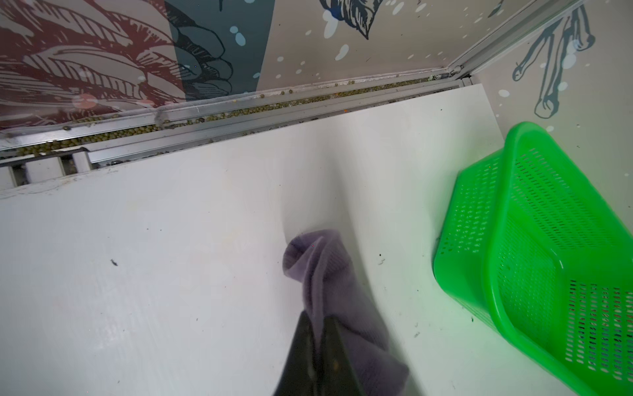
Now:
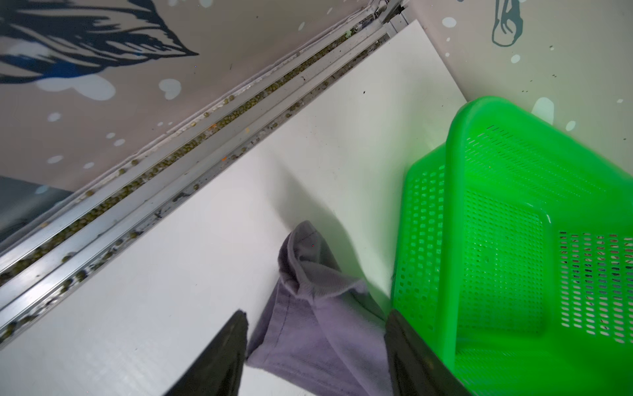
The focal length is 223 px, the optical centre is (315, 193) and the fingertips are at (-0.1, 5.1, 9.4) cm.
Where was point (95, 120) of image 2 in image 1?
[310, 47]
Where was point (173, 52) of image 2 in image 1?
[363, 30]
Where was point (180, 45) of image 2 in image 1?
[368, 28]
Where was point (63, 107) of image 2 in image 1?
[314, 30]
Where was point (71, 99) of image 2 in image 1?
[321, 27]
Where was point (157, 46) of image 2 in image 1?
[363, 22]
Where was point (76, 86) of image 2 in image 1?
[328, 22]
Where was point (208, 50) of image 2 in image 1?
[371, 41]
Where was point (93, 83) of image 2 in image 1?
[332, 25]
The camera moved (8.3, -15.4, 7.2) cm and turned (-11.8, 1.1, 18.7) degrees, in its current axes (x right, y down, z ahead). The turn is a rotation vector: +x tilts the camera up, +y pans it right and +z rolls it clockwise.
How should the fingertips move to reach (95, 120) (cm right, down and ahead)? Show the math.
Match in image 1: (310, 47)
Lens distortion: small
Without the rotation = (310, 47) rotated by (11.8, -1.1, -18.7) degrees = (241, -17)
Parallax in x = 241 − 95 = 146 px
Pixels from centre = 241 − 315 = -74 px
Depth = (focal length × move right − pixels from centre × move ahead) ÷ parallax = (223 × 8.3 − (-74) × 7.2) ÷ 146 = (1850.9 − (-532.8)) ÷ 146 = 2383.7 ÷ 146 = 16.3 cm
Right of the camera ≈ -16.2 cm
Down from the camera ≈ -5.0 cm
From the fingertips = (right, down, depth) − fingertips = (-16.2, -5.0, 16.3) − (-0.1, 5.1, 9.4) = (-16.1, -10.1, 6.9) cm
Between the fingers? no
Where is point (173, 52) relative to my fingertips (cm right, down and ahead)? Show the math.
Match in image 1: (363, 30)
Lens distortion: small
Without the rotation = (363, 30) rotated by (11.8, -1.1, -18.7) degrees = (294, -62)
Parallax in x = 294 − 173 = 121 px
Pixels from centre = 294 − 315 = -21 px
Depth = (focal length × move right − pixels from centre × move ahead) ÷ parallax = (223 × 8.3 − (-21) × 7.2) ÷ 121 = (1850.9 − (-151.2)) ÷ 121 = 2002.1 ÷ 121 = 16.5 cm
Right of the camera ≈ -10.5 cm
Down from the camera ≈ -9.7 cm
From the fingertips = (right, down, depth) − fingertips = (-10.5, -9.7, 16.5) − (-0.1, 5.1, 9.4) = (-10.4, -14.8, 7.1) cm
Between the fingers? no
